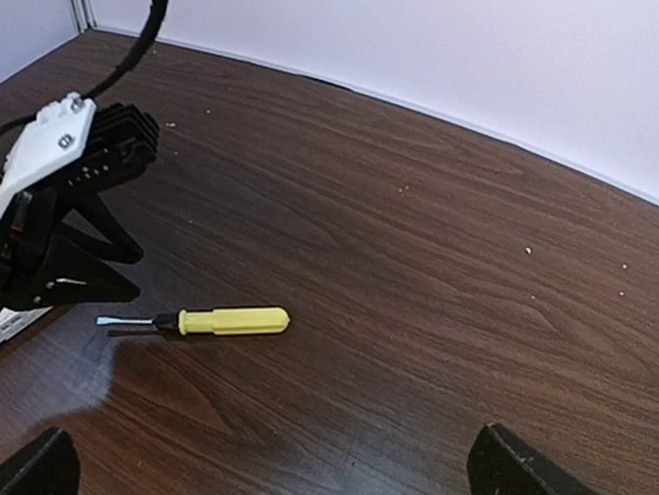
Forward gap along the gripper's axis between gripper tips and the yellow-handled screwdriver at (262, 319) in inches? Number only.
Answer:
8.6
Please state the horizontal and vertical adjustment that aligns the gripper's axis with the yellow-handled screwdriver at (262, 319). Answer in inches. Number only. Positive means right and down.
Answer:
[-0.2, 4.8]
